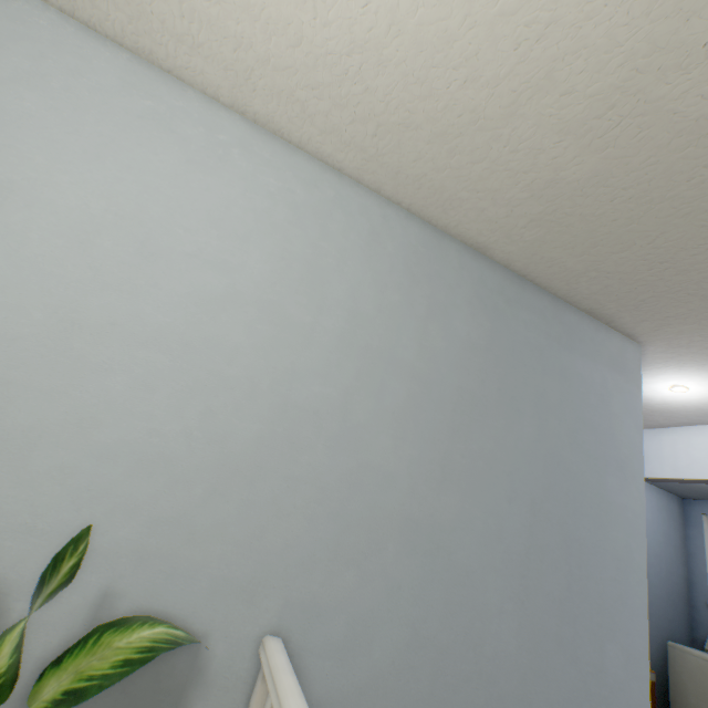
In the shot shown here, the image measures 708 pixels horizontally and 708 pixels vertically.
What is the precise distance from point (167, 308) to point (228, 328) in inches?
7.8

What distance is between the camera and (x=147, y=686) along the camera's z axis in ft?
2.93

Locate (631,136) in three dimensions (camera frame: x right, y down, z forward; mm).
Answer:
(891, -699, 1138)

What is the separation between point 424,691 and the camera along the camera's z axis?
3.67 ft

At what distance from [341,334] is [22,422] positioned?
0.97 metres

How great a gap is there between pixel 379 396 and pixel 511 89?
3.61ft

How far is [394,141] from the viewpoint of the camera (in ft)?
4.54

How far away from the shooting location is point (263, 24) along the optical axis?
1161 millimetres

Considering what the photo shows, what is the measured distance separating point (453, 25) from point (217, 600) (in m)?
1.77

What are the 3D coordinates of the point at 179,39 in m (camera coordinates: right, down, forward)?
(-0.63, -1.14, 1.28)

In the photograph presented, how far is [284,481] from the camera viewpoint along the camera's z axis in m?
1.14

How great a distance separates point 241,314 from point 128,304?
343 mm

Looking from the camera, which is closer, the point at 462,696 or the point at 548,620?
the point at 462,696

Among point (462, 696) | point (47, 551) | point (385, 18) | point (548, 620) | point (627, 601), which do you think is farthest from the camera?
point (627, 601)

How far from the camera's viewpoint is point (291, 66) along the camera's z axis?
1.25 metres

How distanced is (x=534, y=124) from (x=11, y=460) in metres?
1.85

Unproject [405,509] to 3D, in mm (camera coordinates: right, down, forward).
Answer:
(184, 555, 1264)

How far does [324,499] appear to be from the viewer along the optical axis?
3.85 feet

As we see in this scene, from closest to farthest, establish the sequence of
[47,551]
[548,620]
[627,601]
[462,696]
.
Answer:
1. [47,551]
2. [462,696]
3. [548,620]
4. [627,601]

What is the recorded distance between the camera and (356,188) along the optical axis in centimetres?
160

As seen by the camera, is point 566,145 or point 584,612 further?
point 584,612

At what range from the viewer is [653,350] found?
2.04m

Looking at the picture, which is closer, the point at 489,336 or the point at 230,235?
the point at 230,235
